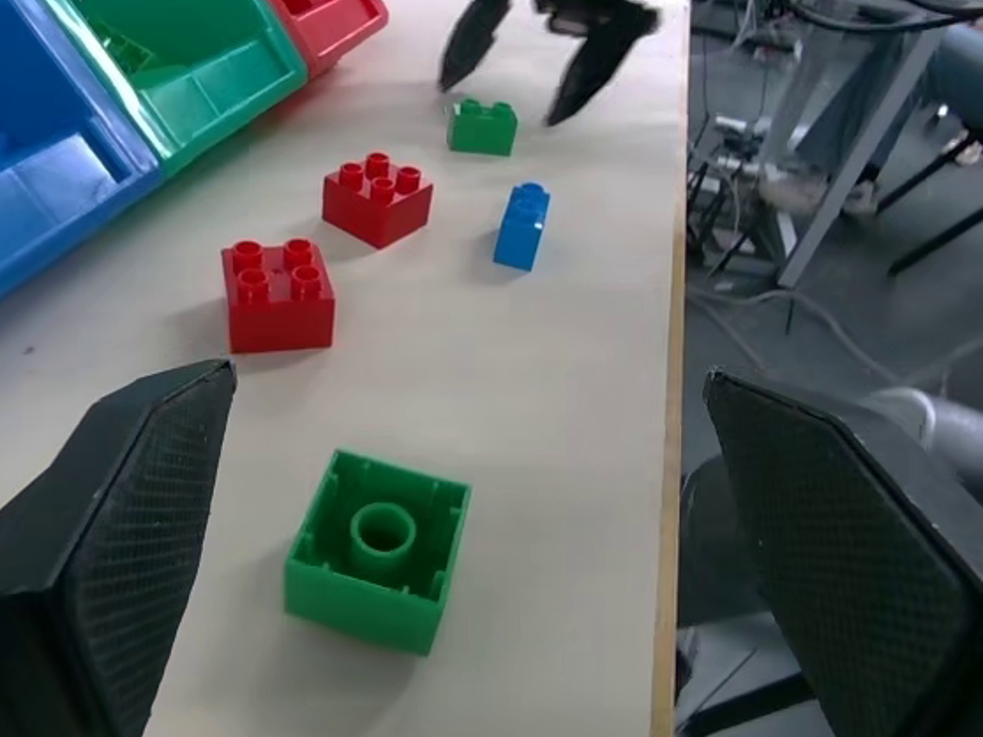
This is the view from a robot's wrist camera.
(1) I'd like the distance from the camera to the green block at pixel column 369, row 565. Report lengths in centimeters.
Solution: Close to 14.3 centimeters.
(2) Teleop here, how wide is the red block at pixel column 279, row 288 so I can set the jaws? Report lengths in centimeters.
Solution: My estimate is 3.1 centimeters.
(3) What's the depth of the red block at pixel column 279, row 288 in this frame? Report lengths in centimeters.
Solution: Estimated at 21.4 centimeters.
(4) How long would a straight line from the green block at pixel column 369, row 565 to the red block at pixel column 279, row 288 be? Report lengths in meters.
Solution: Best guess: 0.100 meters.
